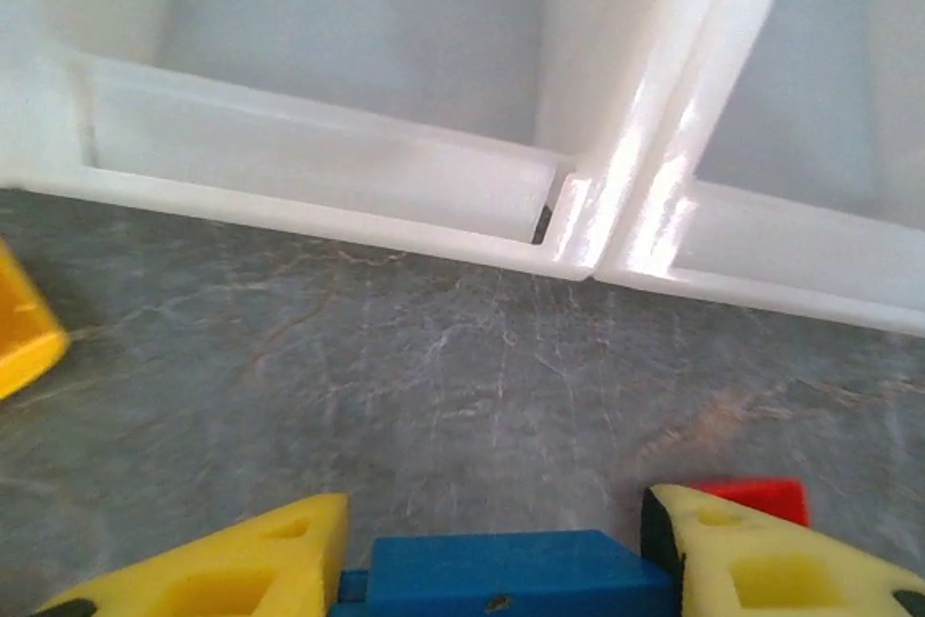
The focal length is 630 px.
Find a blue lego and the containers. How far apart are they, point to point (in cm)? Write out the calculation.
Blue lego: pixel (511, 595), depth ≈ 7.3 cm
Containers: pixel (638, 179), depth ≈ 12.8 cm
Offset in the image plane ≈ 6.4 cm
Depth offset = 12.8 − 7.3 = 5.5 cm
Straight-line distance = √(offset in the image plane² + depth offset²) = √(6.4² + 5.5²) = 8.4 cm
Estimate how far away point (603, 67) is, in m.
0.13
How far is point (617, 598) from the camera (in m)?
0.07
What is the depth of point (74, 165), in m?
0.12
